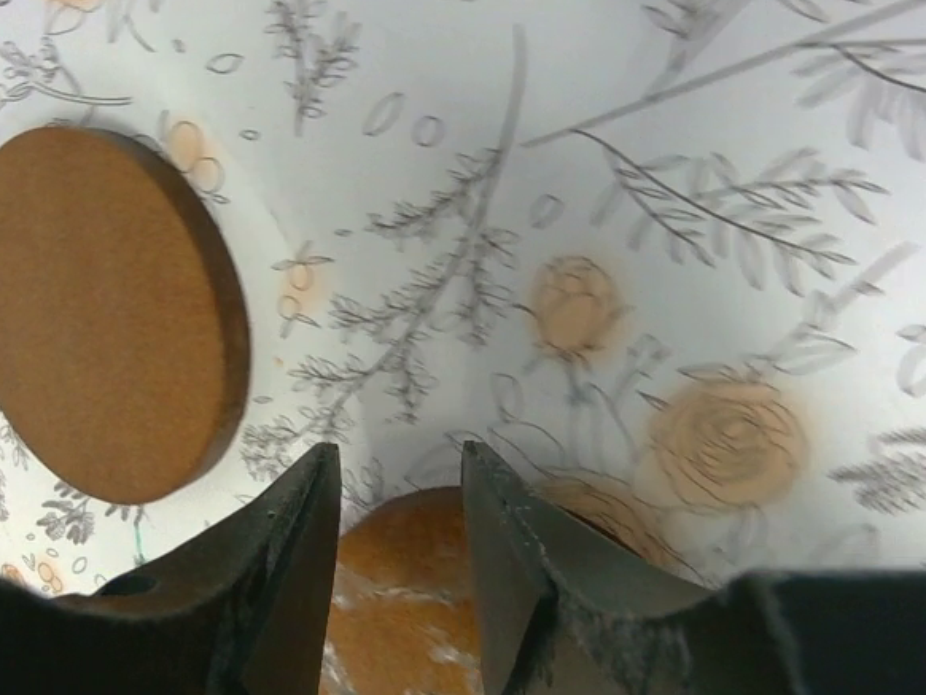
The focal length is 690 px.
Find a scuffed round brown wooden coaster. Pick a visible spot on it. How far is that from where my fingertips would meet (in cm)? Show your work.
Where the fingertips would meet: at (400, 460), depth ≈ 14.9 cm
Scuffed round brown wooden coaster: at (101, 279), depth ≈ 18.7 cm
Forward = object depth - fingertip depth = 18.7 - 14.9 = 3.8 cm
Right of the fingertips ≈ -8.2 cm
Down from the fingertips ≈ -4.5 cm
Total distance = sqrt(forward^2 + right^2 + down^2) = sqrt(3.8^2 + (-8.2)^2 + (-4.5)^2) = 10.1 cm
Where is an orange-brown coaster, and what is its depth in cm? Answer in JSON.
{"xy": [400, 689], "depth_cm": 17.4}
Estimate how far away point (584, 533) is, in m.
0.09
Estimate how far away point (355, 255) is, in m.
0.16
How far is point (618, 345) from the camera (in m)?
0.14
